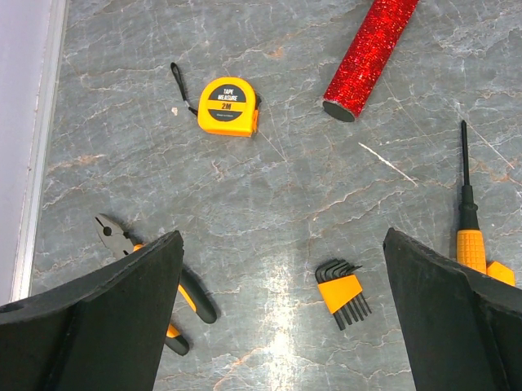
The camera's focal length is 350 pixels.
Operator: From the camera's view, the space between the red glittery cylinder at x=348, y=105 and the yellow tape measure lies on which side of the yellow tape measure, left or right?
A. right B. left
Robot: A.
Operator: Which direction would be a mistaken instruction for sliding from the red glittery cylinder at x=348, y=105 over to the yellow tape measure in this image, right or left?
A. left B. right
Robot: B.
